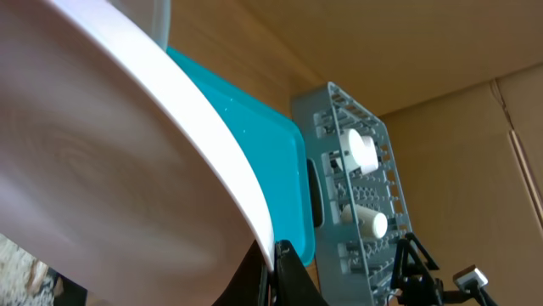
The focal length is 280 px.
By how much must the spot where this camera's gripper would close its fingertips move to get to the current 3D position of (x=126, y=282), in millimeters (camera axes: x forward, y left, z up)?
(52, 77, -35)

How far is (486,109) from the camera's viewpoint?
96.6 centimetres

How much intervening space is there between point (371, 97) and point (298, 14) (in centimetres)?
49.1

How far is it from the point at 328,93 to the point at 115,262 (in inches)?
22.13

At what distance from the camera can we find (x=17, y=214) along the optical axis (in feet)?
0.446

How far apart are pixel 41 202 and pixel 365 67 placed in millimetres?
875

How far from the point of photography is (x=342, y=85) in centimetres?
93.7

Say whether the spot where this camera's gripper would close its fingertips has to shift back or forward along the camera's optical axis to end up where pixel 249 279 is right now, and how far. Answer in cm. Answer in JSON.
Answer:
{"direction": "back", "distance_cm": 3.0}

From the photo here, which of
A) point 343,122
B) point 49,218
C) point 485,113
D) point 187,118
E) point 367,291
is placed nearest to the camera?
point 187,118

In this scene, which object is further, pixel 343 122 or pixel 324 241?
pixel 343 122

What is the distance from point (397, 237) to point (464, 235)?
0.222 m

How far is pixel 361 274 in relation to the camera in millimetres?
533

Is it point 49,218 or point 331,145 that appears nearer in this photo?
point 49,218

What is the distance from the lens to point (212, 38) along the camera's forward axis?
497 millimetres

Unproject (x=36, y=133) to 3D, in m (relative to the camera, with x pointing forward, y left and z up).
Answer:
(0.110, 0.095, 0.008)

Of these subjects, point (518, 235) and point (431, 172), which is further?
point (431, 172)

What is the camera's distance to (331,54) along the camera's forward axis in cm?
79.3

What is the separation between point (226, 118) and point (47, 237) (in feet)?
1.113

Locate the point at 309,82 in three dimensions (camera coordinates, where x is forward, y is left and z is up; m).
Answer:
(0.795, -0.107, 0.205)

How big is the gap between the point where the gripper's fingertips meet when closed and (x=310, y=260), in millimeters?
477

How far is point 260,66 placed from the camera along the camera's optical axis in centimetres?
60.5

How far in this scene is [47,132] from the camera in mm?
108

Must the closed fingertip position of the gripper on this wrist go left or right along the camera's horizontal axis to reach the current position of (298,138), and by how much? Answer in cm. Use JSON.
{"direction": "right", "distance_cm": 6.1}

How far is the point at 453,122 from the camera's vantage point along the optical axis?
1021 millimetres

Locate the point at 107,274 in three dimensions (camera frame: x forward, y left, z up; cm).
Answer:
(14.7, 8.9, -6.5)

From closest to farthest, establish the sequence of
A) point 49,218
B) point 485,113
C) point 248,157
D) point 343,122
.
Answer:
point 49,218 < point 248,157 < point 343,122 < point 485,113

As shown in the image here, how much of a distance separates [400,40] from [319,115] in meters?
0.353
